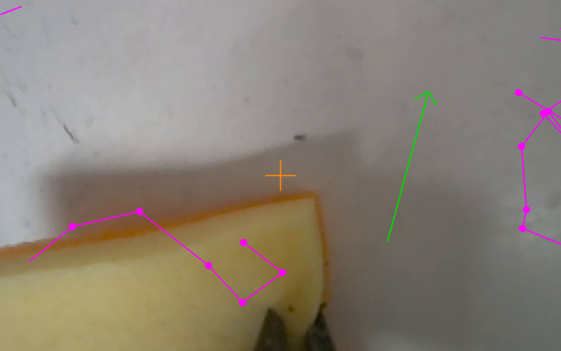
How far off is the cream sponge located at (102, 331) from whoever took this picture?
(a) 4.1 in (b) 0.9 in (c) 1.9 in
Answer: a
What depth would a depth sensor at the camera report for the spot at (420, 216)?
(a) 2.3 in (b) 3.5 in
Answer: b
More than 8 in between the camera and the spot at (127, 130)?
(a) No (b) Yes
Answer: a
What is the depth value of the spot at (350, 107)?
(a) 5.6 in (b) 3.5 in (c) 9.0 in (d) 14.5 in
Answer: b
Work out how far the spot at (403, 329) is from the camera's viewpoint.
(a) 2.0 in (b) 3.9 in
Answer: b
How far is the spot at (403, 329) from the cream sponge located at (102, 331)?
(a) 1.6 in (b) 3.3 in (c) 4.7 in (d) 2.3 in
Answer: b
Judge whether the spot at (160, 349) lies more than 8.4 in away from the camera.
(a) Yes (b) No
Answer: b
